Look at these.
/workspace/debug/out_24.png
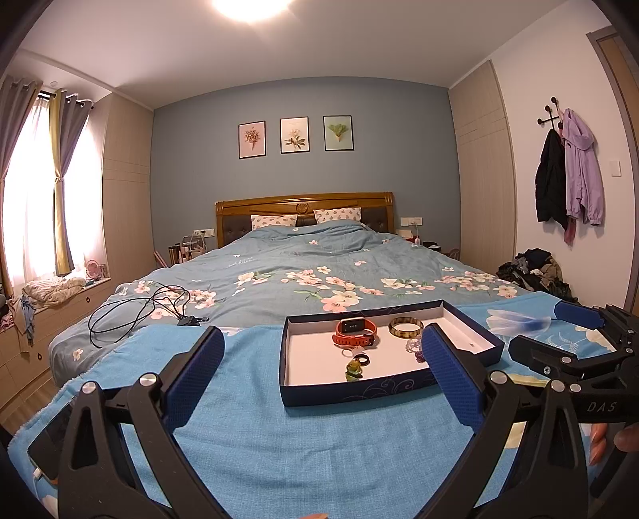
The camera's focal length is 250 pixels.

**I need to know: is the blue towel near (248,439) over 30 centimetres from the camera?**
no

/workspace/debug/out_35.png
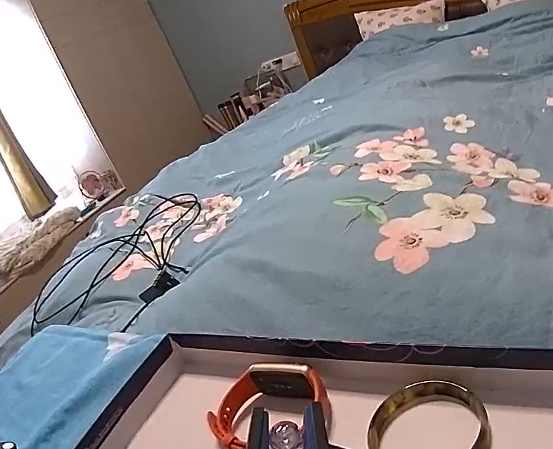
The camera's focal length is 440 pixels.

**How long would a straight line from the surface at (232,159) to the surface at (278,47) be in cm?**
~153 centimetres

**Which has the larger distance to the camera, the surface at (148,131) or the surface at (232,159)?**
the surface at (148,131)

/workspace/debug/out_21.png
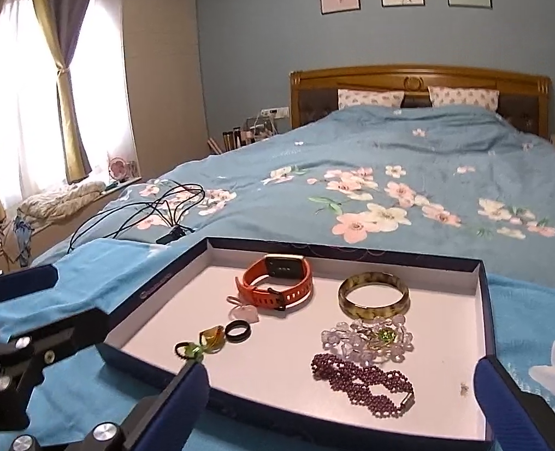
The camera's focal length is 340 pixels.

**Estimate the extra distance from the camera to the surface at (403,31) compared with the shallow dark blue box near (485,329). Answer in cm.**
~169 centimetres

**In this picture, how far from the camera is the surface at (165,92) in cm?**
~255 centimetres

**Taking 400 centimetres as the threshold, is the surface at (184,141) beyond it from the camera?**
no

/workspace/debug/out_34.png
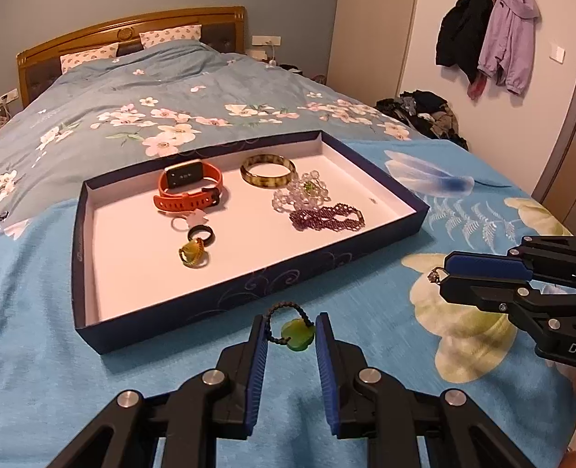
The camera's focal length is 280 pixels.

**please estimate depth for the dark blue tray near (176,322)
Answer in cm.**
~16 centimetres

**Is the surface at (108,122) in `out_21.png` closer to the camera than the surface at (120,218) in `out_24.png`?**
no

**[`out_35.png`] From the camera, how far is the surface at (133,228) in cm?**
~104 centimetres

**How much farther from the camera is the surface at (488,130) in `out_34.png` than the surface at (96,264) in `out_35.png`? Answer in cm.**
36 centimetres

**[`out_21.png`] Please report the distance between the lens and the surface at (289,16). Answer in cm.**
~224 centimetres

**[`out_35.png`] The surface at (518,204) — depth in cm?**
~46 centimetres

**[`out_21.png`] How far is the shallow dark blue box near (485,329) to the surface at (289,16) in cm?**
~266 centimetres

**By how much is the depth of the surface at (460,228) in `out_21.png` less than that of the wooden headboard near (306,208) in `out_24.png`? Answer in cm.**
178 centimetres

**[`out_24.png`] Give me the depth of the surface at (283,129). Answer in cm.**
~227 centimetres

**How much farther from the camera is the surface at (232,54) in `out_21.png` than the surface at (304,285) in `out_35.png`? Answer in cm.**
213 centimetres

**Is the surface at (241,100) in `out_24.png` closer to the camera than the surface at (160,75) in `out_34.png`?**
no

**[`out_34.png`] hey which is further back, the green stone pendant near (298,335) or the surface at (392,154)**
the surface at (392,154)

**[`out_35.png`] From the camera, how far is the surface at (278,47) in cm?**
~244 centimetres

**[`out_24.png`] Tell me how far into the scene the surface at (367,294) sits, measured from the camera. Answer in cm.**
~77 centimetres

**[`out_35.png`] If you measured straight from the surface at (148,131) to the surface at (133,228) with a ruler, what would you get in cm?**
~178 centimetres

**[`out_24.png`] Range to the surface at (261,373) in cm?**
~29 centimetres

